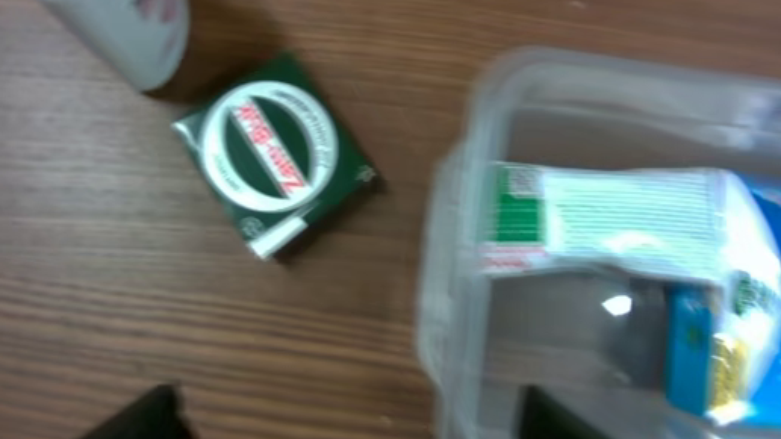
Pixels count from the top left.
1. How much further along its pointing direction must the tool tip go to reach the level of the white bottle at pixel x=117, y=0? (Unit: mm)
116
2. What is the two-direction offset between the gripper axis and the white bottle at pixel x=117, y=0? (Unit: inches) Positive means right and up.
(-3.2, 2.8)
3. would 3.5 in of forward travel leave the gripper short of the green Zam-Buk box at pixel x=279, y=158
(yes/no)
Yes.
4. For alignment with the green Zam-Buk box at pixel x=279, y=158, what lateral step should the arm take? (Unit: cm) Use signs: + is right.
-3.2
